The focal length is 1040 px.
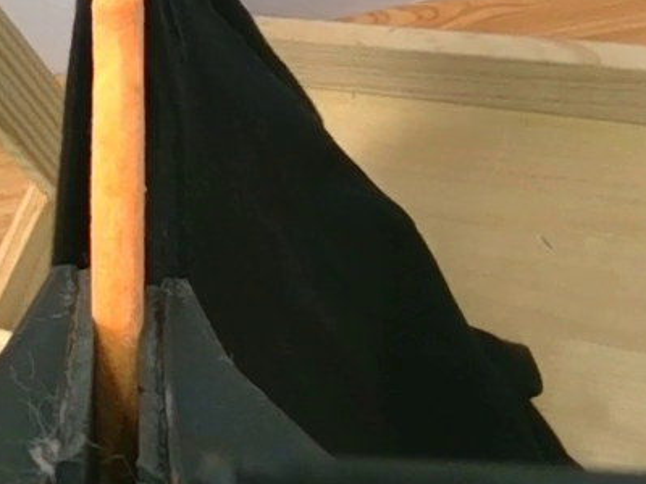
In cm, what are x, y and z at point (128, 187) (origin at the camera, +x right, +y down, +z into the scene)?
(-2.3, -0.6, 12.2)

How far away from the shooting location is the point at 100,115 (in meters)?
0.125

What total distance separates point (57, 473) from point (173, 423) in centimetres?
1.5

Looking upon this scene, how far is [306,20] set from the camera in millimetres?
665

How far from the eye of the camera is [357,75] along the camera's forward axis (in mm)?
613

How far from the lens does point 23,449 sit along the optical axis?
0.277 feet

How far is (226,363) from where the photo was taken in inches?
4.30

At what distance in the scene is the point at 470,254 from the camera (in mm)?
562

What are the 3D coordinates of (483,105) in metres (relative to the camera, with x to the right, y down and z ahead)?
(0.086, -0.077, 0.602)

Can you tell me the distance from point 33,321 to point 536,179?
47.7cm

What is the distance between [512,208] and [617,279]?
6.4cm

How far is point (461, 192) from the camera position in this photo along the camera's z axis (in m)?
0.581

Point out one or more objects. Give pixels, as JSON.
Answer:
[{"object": "hanger", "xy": [115, 92]}]

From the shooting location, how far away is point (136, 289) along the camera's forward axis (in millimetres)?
121
